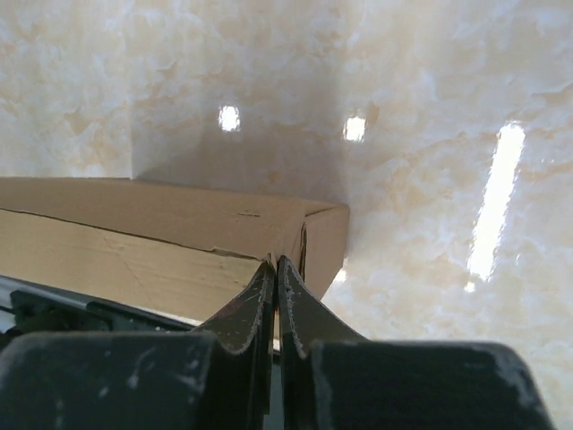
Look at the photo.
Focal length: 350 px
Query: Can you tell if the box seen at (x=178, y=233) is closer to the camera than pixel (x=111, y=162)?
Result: Yes
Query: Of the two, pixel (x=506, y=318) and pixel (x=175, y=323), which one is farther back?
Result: That's pixel (x=175, y=323).
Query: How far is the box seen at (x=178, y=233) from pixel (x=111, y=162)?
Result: I'd say 11.7 inches.
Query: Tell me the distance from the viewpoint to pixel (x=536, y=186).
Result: It's roughly 11.3 inches from the lens.
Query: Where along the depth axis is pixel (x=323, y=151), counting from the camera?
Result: I'd estimate 13.3 inches.
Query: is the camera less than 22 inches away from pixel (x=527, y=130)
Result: Yes
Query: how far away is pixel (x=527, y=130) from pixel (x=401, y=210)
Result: 4.6 inches
